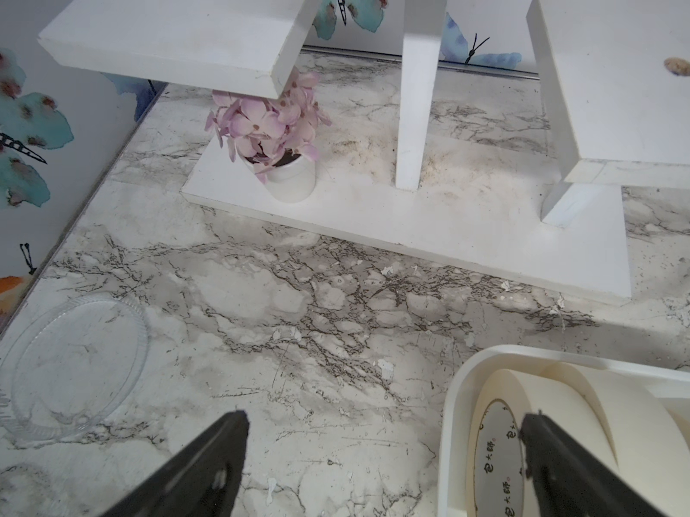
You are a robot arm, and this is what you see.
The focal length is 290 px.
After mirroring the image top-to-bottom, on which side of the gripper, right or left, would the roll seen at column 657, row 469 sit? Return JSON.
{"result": "right"}
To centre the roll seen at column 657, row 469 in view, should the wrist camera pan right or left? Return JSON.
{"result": "right"}
